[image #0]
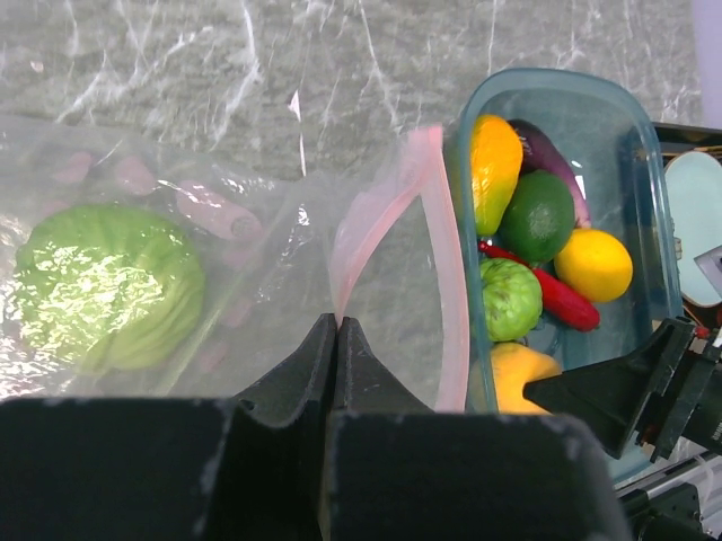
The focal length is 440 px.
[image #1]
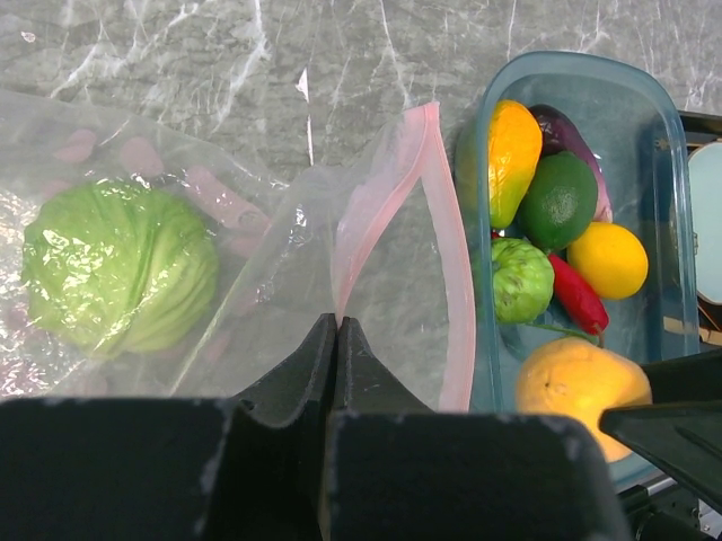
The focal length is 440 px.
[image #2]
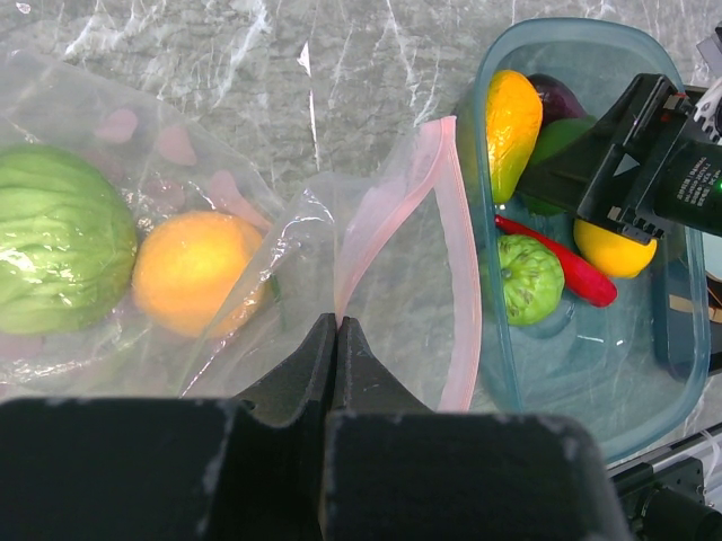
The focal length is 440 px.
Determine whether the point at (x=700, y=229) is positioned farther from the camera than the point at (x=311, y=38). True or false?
false

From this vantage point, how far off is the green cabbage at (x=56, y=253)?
roughly 215 mm

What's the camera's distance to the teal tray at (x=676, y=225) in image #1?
roughly 448 mm

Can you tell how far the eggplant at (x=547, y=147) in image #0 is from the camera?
roughly 420 mm

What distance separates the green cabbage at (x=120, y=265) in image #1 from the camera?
roughly 234 mm

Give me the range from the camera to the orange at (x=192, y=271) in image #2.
roughly 243 mm

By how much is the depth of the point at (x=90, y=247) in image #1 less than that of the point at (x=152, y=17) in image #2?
64 mm

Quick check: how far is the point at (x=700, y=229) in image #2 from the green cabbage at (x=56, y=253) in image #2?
roughly 374 mm

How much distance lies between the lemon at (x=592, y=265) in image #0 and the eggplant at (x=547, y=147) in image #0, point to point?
roughly 122 mm

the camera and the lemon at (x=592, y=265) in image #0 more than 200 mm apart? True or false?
true

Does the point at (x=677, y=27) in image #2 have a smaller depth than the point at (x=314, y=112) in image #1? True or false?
false

